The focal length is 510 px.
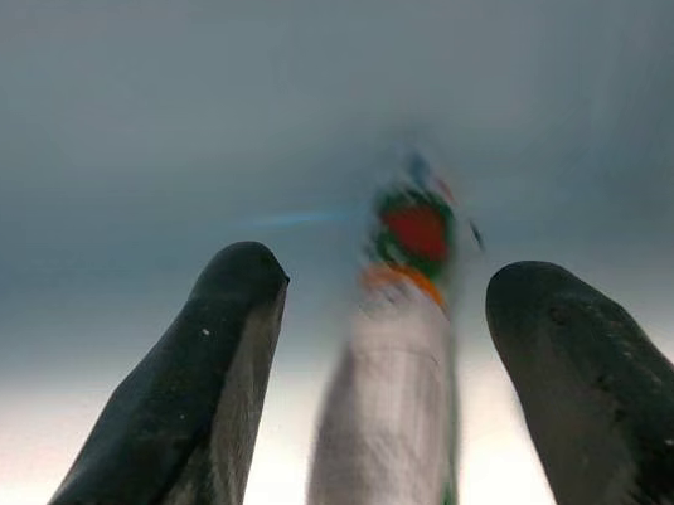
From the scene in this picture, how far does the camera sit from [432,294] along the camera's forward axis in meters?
0.16

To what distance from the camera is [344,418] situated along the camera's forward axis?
131 mm

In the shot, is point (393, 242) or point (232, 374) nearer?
point (232, 374)

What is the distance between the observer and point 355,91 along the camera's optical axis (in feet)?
0.60

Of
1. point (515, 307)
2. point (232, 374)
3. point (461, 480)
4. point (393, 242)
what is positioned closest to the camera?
point (232, 374)

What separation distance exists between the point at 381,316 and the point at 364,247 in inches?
1.87

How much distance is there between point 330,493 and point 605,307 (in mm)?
77

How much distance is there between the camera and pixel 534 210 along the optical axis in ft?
0.65

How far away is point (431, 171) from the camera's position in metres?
0.20

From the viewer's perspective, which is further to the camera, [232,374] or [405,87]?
[405,87]

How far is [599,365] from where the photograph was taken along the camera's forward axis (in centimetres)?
6.5

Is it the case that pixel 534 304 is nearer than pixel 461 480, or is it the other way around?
pixel 534 304

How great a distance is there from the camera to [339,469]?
0.12 meters

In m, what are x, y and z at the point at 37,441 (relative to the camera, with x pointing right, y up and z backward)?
(-0.089, -0.056, -0.154)

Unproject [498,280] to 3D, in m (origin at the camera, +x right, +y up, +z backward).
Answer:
(0.030, -0.005, -0.094)

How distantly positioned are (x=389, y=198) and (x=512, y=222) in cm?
5.0

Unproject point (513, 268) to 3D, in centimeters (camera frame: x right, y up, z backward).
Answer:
(3.3, -0.3, -9.4)

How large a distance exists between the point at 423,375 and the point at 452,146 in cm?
9.8

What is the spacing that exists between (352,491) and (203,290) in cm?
6.5

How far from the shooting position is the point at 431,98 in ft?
0.60

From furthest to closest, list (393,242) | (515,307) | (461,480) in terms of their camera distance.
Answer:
(393,242), (461,480), (515,307)

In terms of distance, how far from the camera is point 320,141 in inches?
7.62

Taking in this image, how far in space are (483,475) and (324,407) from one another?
44 mm
